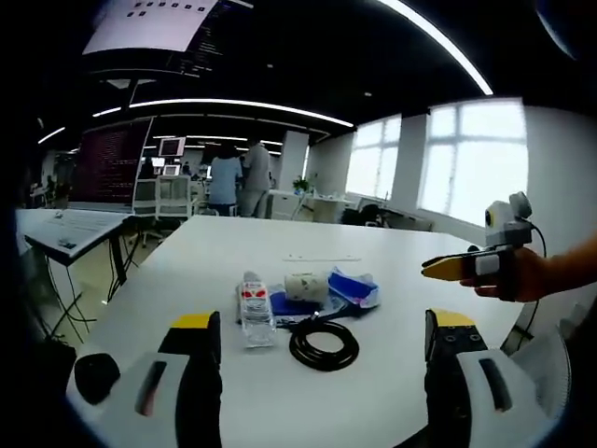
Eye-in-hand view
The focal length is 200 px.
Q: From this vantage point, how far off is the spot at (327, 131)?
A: The spot at (327, 131) sits about 546 centimeters away.
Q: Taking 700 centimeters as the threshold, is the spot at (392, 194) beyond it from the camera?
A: no
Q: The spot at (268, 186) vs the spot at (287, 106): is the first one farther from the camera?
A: no
